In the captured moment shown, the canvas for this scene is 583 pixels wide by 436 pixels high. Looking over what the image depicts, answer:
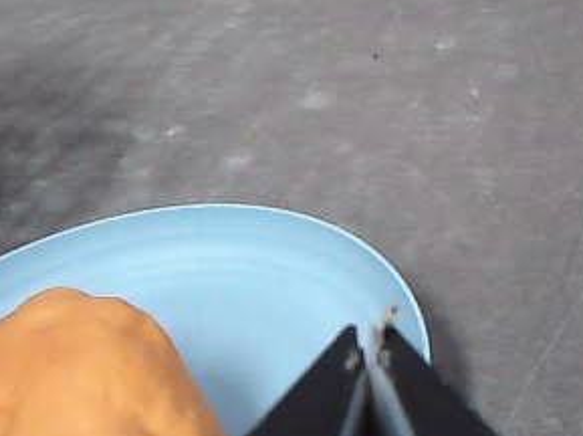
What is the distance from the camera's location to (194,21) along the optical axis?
2.012 ft

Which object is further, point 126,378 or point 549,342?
point 549,342

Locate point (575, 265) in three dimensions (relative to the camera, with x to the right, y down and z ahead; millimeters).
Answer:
(105, 18, 331)

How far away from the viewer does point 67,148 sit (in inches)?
19.33

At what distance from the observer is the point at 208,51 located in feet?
1.86

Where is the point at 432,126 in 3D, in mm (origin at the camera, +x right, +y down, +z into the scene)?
(69, -45, 436)

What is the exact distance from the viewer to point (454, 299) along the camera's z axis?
1.082 ft

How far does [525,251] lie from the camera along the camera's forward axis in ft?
1.13

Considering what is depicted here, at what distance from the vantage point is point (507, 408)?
0.28 meters

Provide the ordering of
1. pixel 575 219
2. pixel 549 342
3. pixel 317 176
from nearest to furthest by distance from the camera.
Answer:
pixel 549 342 → pixel 575 219 → pixel 317 176

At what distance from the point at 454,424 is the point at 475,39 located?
43.6cm

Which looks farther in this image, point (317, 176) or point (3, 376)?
point (317, 176)

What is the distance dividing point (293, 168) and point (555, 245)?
13.6cm

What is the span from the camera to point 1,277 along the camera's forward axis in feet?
1.18

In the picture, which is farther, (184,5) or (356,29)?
(184,5)

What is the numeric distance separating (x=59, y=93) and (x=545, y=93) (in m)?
0.29

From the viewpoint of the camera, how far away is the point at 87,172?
46.5 cm

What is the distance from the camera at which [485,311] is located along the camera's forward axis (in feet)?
1.05

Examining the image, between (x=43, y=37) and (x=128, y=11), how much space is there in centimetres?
6.0

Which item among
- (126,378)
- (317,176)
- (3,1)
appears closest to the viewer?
(126,378)

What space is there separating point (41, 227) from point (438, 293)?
0.636ft

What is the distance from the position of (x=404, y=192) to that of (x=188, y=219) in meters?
0.09

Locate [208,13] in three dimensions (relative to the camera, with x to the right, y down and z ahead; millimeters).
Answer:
(-56, -140, 619)
